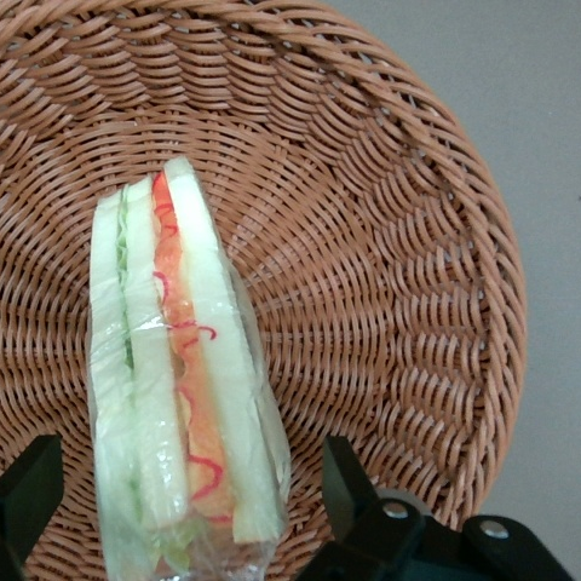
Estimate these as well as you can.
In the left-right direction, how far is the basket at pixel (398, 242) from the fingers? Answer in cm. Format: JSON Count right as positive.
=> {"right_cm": 8.9}
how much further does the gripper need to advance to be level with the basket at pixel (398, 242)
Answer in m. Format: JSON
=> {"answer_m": 0.061}
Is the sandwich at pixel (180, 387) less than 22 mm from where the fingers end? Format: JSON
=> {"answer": false}
